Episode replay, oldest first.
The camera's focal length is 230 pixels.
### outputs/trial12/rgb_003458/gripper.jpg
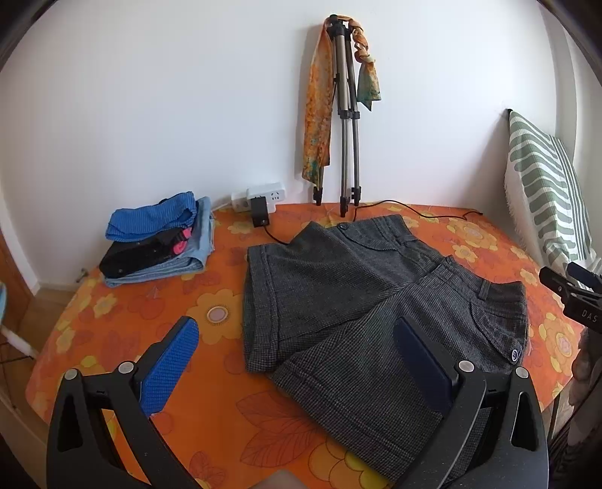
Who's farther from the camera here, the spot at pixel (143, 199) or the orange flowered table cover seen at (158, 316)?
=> The spot at pixel (143, 199).
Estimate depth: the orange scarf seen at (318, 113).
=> 46.7 cm.
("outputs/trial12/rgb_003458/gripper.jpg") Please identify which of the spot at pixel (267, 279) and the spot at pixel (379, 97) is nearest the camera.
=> The spot at pixel (267, 279).
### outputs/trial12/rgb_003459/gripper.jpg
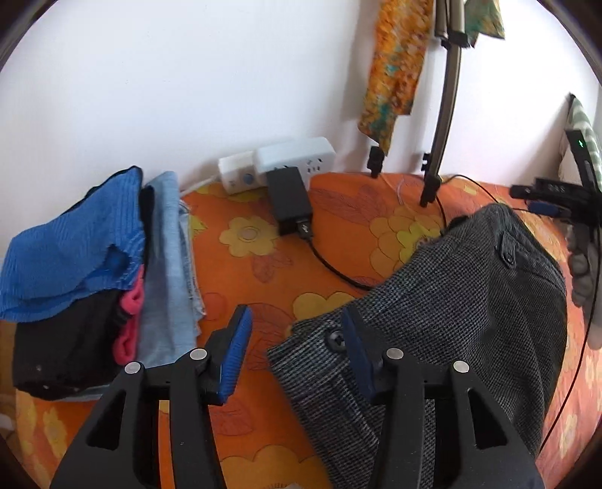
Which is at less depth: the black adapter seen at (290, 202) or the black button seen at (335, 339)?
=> The black button.
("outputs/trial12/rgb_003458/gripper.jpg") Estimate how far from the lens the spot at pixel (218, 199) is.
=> 59.6 cm.
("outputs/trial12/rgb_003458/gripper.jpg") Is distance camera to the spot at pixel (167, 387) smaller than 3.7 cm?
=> No.
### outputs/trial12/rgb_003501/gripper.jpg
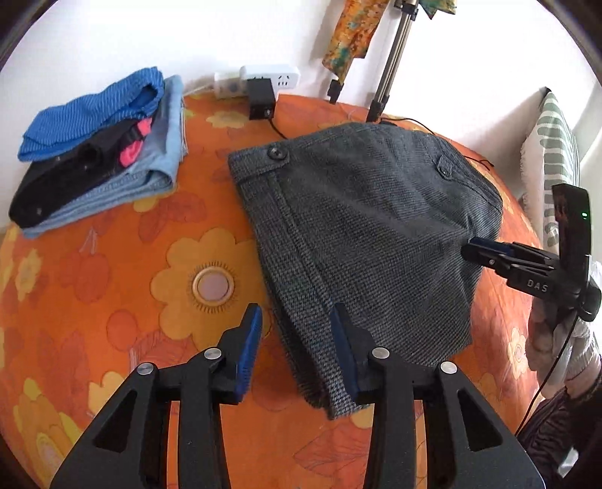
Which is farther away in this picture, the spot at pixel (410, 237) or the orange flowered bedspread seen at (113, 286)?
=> The spot at pixel (410, 237).
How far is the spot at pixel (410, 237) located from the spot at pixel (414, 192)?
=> 7.3 cm.
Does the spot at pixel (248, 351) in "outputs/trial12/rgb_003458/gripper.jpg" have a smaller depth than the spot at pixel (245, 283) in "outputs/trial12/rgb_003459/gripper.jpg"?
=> No.
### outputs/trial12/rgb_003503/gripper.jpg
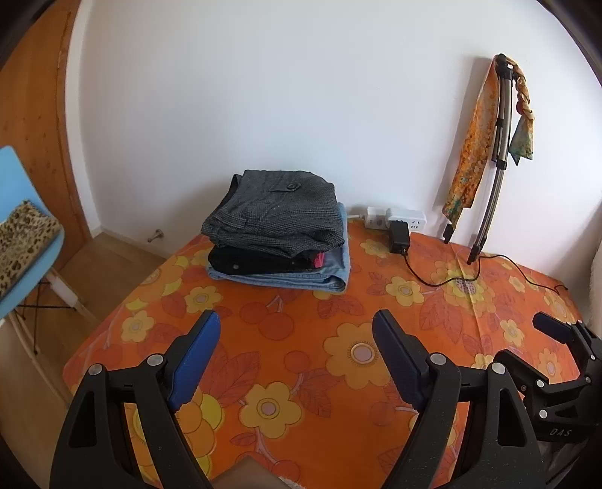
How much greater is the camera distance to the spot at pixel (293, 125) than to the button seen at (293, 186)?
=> 7.0 cm.
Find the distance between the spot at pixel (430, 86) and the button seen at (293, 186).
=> 38.3 cm.
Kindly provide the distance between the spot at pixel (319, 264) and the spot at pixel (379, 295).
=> 11.2 cm.
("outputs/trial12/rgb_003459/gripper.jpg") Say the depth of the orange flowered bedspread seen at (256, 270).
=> 21.7 cm.
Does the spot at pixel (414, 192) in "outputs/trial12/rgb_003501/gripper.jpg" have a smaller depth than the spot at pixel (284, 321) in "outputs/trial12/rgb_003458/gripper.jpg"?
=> Yes.
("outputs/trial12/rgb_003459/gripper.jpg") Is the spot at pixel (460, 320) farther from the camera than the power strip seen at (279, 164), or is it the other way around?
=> The power strip seen at (279, 164).
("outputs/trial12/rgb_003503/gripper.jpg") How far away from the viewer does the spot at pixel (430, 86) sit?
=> 34.3 cm.
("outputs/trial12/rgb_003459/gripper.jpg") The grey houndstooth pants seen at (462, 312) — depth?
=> 13.7 cm.
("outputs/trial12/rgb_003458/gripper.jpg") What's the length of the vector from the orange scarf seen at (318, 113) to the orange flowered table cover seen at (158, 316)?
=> 52.3 cm.
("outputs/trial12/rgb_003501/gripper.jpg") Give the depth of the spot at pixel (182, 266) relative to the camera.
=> 16.8 cm.
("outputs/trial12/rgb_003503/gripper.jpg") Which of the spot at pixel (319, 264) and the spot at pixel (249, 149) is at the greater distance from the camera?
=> The spot at pixel (249, 149).
